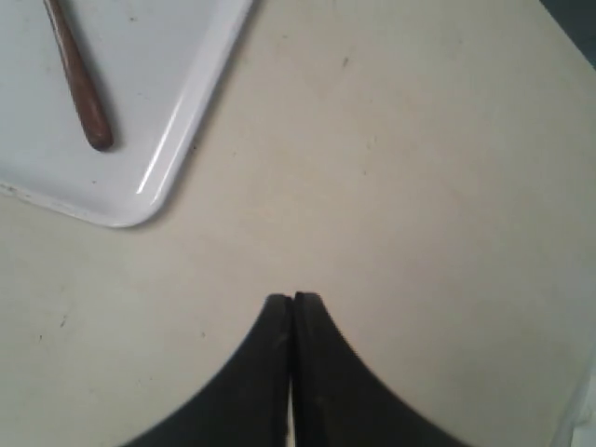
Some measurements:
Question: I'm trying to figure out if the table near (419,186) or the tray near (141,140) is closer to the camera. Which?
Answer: The tray.

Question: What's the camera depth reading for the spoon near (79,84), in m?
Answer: Around 0.284m.

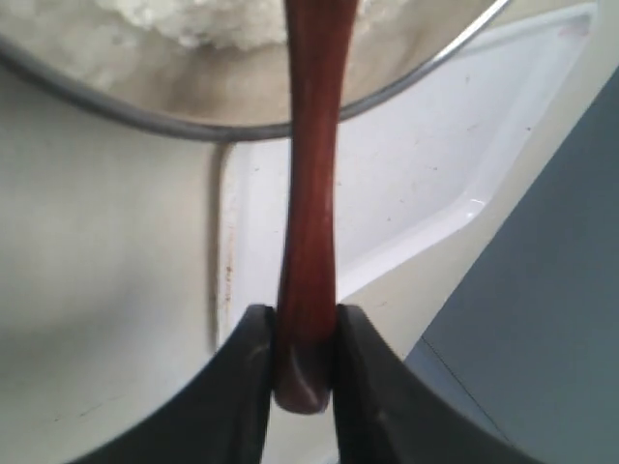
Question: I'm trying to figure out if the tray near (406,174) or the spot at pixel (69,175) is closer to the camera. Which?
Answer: The spot at pixel (69,175).

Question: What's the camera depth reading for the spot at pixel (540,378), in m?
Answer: Around 0.864m.

